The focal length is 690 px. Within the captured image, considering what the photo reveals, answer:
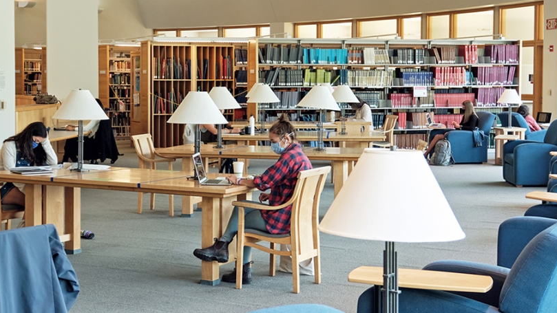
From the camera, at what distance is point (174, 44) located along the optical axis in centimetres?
1278

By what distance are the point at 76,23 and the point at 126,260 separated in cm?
784

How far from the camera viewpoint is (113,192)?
8.85 meters

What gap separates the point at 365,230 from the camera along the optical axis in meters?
1.92

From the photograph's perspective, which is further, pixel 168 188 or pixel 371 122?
pixel 371 122

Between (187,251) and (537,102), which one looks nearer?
(187,251)

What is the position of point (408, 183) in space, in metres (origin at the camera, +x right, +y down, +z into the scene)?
(0.37, 0.08, 1.97)

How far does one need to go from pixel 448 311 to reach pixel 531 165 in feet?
23.5

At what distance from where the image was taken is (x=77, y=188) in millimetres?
5640

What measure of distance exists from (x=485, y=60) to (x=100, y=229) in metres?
9.28

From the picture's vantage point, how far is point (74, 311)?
4025 millimetres

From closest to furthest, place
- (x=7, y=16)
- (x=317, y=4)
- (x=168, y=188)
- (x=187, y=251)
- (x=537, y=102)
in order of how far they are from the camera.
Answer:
(x=168, y=188) < (x=187, y=251) < (x=7, y=16) < (x=537, y=102) < (x=317, y=4)

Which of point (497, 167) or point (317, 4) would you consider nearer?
point (497, 167)

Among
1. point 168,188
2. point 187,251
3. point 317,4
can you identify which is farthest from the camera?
point 317,4

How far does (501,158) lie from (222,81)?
209 inches

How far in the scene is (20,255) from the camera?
2733 millimetres

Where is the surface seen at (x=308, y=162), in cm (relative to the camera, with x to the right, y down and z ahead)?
(21, 4, 467)

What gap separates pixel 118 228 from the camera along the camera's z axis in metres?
6.55

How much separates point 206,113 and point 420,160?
319 centimetres

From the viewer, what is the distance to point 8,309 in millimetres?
2671

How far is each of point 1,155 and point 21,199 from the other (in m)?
0.44

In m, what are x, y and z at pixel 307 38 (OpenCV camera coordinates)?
(0.53, -2.14, 12.51)

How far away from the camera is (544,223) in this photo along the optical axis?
3.76 meters
